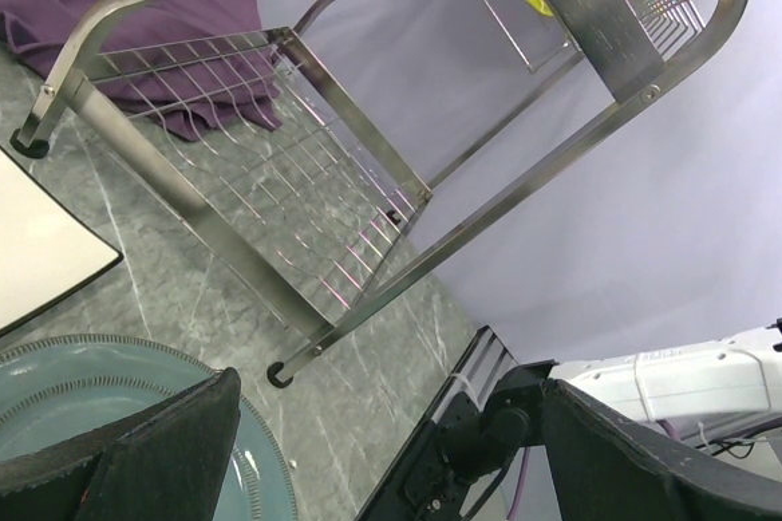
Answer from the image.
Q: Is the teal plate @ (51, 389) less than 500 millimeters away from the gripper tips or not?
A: yes
